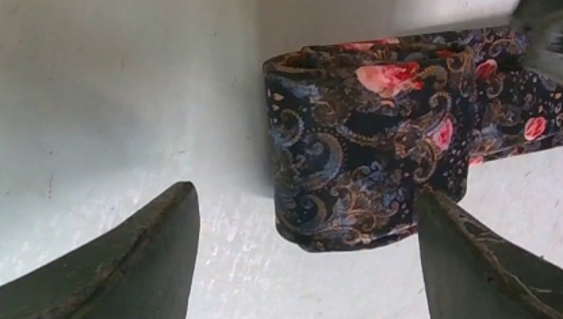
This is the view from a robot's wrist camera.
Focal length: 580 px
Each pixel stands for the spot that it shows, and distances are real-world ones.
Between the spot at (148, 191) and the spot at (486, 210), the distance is 15.4 cm.
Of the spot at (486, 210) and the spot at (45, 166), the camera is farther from the spot at (486, 210).
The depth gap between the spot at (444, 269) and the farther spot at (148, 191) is 4.6 cm.
